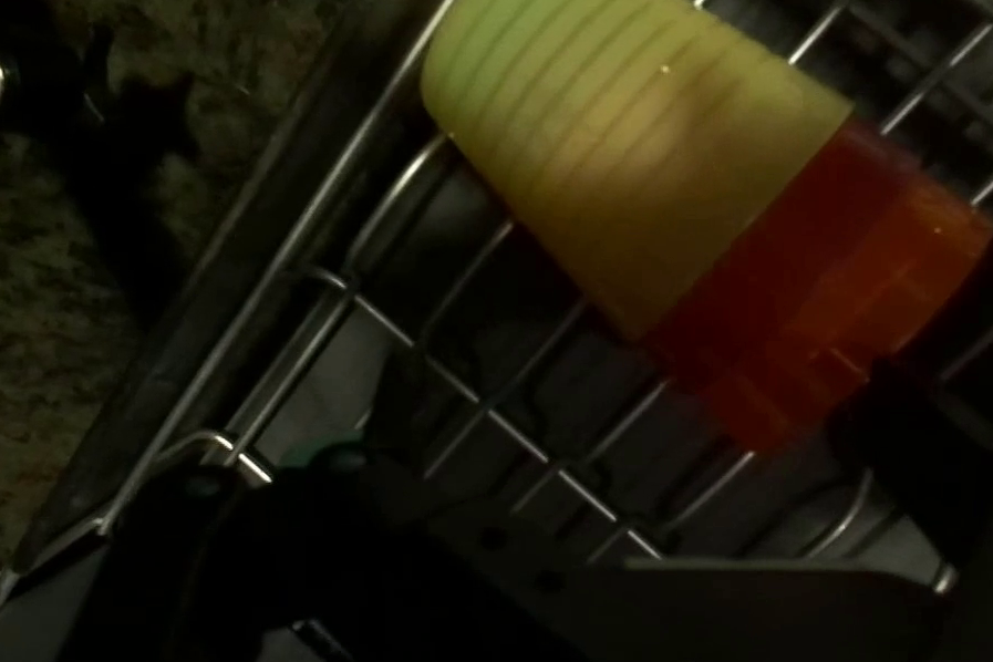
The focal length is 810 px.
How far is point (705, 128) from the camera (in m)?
0.175
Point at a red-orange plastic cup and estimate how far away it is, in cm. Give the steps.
Position in the image: (826, 286)
Edges: (708, 410), (931, 178)
Size in the image = √((931 − 708)² + (410 − 178)²) = 322 px
True size ≈ 7.1 cm
Depth = focal length × true size ÷ size in the image = 810 × 7.1 ÷ 322 = 17.9 cm
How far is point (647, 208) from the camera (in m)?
0.179
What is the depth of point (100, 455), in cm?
24.6
